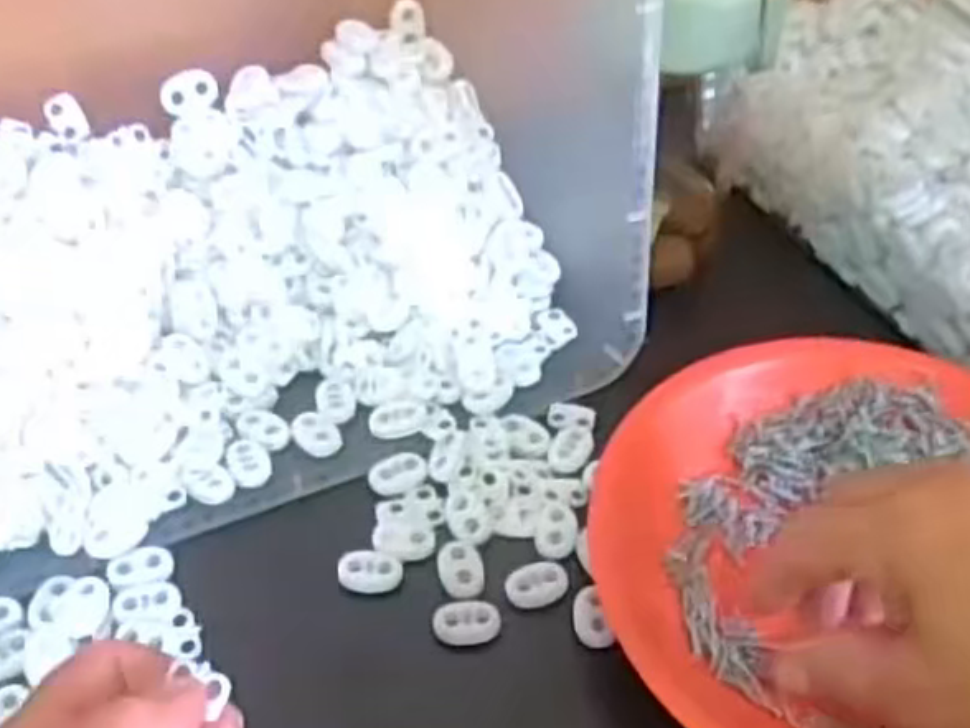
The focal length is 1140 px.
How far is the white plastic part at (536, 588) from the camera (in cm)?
39.6
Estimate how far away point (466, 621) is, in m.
0.39
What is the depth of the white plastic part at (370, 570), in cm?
39.8
